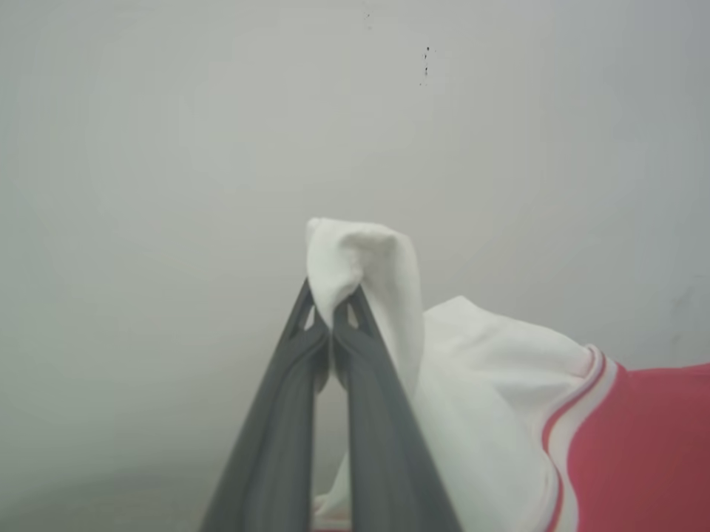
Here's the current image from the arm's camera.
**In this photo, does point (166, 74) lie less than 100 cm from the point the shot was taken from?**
yes

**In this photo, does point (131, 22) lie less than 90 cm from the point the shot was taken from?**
yes

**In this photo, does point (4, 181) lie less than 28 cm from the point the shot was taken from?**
no

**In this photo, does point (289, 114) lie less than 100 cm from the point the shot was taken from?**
yes

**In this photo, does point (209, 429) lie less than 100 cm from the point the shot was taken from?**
yes

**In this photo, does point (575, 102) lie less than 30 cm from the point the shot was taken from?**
no

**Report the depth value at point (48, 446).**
about 55.0 cm

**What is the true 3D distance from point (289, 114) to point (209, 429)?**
about 50.2 cm

